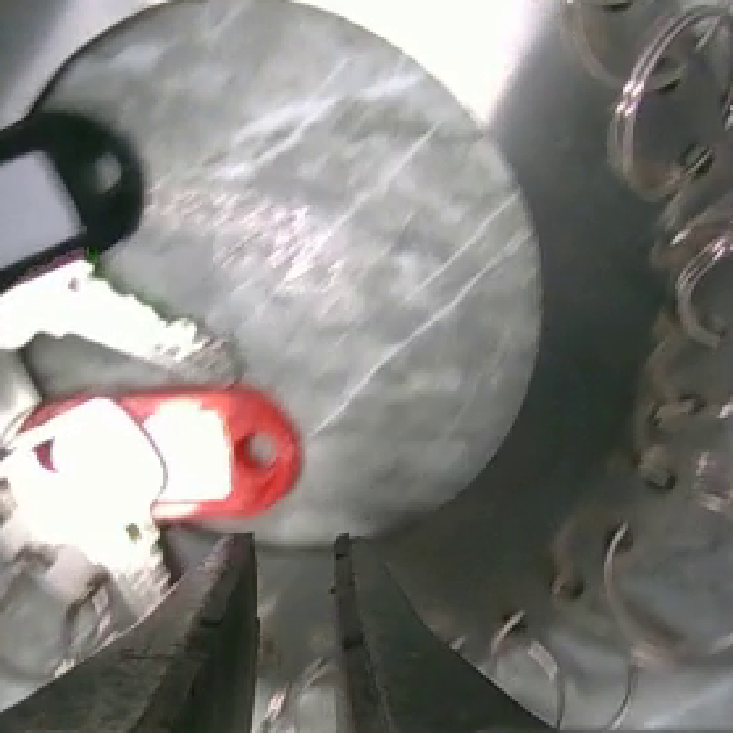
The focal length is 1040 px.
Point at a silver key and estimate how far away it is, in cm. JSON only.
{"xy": [88, 476], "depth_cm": 17.5}
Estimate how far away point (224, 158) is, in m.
0.150
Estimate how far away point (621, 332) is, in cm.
14.4
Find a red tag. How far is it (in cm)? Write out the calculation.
Position in the image: (229, 447)
Opposite edges: (203, 391), (212, 519)
Size in pixels = sqrt((212 - 203)^2 + (519 - 391)^2) = 128 px
True size: about 2.2 cm
Depth = focal length * true size / size in pixels = 1040 * 2.2 / 128 = 17.9 cm
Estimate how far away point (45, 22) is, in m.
0.149
